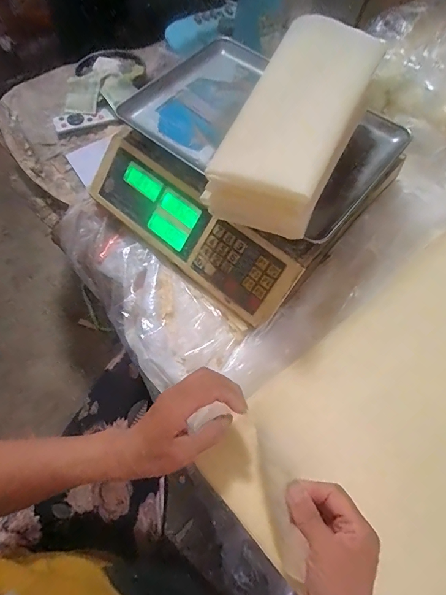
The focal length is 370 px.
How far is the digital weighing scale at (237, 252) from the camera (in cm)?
52.0
